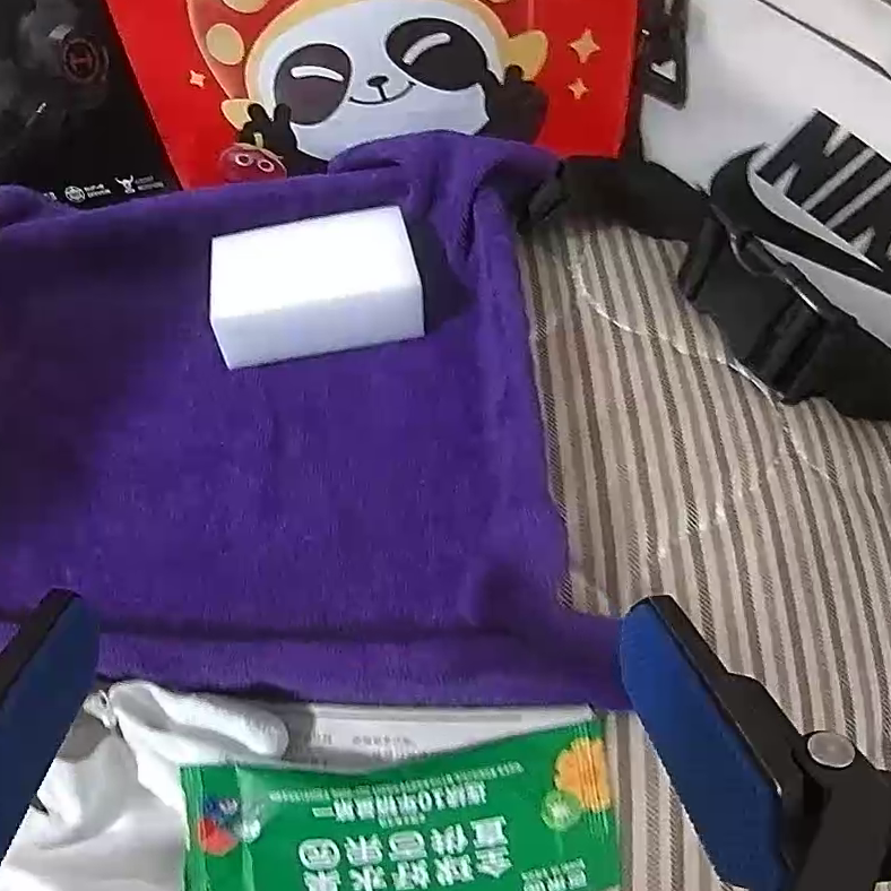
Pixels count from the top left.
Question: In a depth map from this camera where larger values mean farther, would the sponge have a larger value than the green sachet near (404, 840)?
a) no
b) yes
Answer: b

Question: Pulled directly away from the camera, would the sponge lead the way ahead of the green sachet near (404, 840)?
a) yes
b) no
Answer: a

